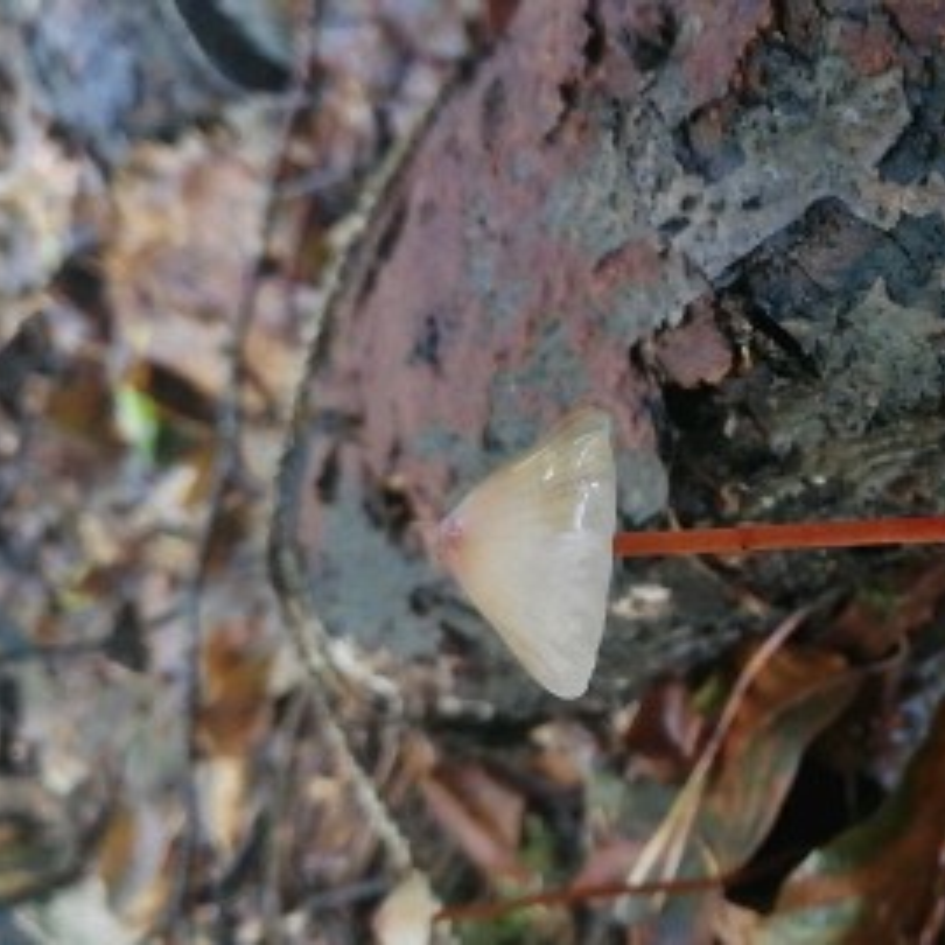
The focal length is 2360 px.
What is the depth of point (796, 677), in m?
0.184
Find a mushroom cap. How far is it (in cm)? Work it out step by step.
Pixel: (544, 551)
Endpoints: (533, 677), (568, 414)
Span in pixels = √((568 - 533)² + (677 - 414)²) = 265 px
Actual span ≈ 1.6 cm
Depth = focal length × actual span / span in pixels = 2360 × 1.6 / 265 = 14.2 cm
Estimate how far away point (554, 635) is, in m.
0.142
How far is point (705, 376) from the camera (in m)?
0.153
